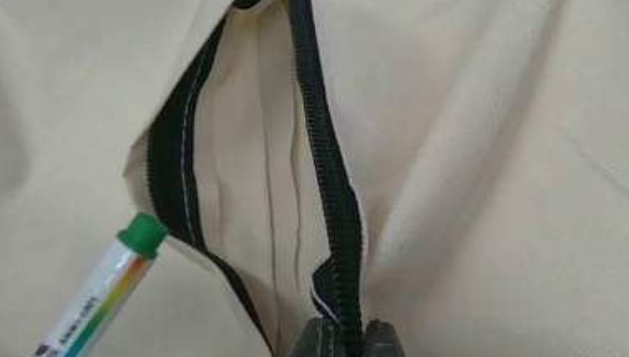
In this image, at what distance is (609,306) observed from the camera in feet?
0.730

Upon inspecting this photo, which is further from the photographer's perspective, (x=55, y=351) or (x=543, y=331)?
(x=543, y=331)

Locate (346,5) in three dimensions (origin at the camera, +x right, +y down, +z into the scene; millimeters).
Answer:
(12, -61, 264)

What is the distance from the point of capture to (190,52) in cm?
27.6

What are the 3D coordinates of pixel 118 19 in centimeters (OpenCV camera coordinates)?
(-7.6, -6.2, 29.8)

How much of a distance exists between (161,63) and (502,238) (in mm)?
146

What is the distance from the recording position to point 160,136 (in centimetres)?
27.3

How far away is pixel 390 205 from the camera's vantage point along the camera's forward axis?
0.239 meters

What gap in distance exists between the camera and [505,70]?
239mm

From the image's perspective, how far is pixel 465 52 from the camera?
25.0cm

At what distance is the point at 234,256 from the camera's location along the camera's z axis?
263 millimetres

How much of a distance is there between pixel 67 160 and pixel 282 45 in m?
0.096

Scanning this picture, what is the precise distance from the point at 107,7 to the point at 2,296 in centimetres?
11.9

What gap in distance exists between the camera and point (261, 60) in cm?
28.0

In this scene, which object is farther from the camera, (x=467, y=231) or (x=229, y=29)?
(x=229, y=29)

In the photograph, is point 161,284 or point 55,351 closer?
point 55,351

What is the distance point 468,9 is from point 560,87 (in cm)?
4.3
